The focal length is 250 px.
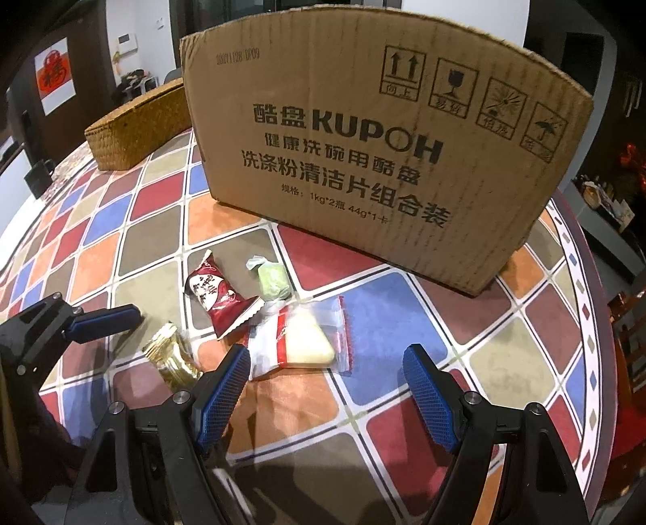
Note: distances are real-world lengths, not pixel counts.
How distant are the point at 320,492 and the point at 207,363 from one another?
0.096 metres

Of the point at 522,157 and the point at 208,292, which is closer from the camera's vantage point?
the point at 522,157

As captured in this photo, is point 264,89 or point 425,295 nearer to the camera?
point 264,89

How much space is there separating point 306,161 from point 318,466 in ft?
0.540

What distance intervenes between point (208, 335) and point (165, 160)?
288 millimetres

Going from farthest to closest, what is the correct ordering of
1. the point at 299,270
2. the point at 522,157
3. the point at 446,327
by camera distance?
the point at 299,270, the point at 446,327, the point at 522,157

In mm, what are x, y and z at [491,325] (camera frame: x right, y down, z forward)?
(117, 33, 146)

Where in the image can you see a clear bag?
(303, 339)

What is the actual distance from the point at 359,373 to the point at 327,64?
0.512 feet

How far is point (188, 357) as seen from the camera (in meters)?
0.123

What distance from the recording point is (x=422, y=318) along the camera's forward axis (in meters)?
0.149

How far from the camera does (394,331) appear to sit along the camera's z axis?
14.4 centimetres

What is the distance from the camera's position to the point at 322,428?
11.2 centimetres

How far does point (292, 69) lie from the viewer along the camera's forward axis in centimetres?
8.7

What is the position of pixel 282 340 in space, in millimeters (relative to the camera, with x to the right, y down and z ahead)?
(-23, 33, 127)

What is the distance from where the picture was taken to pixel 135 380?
11.6cm

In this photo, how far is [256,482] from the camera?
92mm

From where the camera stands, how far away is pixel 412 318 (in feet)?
0.490
